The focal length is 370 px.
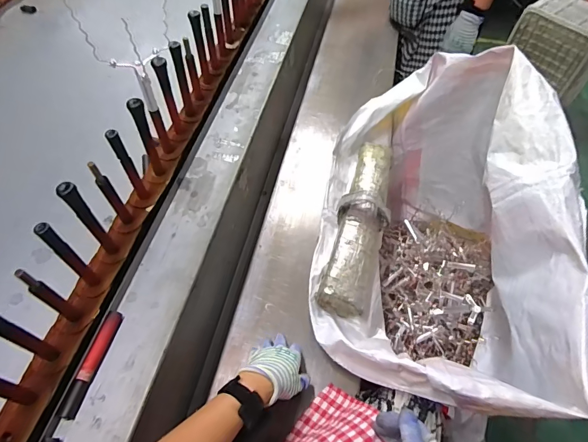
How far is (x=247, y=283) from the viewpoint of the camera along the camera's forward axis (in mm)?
737

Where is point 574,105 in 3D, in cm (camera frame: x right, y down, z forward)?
(153.6, -63.2, 204.5)

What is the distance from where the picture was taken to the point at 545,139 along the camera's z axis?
2.263ft

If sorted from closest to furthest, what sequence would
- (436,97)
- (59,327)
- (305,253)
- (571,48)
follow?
1. (59,327)
2. (305,253)
3. (436,97)
4. (571,48)

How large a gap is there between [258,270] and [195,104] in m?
0.348

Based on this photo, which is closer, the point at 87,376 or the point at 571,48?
the point at 87,376

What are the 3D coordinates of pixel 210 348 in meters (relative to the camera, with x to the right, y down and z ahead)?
(-0.148, 0.225, 0.662)

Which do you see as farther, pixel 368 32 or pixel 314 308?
pixel 368 32

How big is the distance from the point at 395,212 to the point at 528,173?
0.619 m

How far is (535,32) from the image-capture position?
1760 mm

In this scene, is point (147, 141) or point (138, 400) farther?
point (147, 141)

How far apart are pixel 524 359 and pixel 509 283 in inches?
5.13

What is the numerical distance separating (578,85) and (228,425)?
227.2 centimetres

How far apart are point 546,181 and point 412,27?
31.64 inches

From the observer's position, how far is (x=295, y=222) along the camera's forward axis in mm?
820

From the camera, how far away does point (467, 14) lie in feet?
3.583

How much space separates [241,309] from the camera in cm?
70.5

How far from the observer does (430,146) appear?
1.088m

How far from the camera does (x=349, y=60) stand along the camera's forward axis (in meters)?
1.162

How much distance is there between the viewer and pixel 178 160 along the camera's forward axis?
0.651 meters

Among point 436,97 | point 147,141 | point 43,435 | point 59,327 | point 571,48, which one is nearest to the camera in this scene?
point 43,435

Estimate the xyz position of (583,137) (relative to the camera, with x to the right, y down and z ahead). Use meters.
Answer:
(1.591, -0.459, 2.052)

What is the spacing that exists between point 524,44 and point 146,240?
80.23 inches
